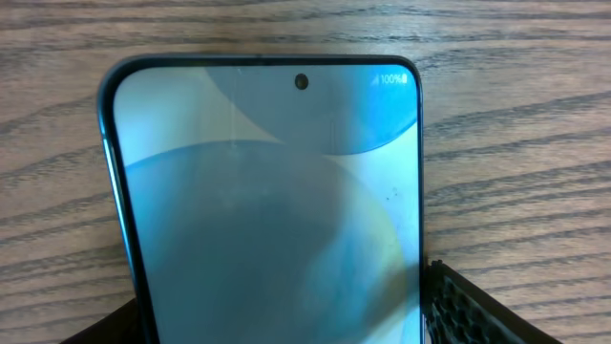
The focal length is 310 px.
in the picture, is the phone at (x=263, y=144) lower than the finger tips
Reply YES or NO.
NO
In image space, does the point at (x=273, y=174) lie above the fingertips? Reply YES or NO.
YES
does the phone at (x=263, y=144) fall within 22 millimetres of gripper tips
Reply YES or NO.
NO
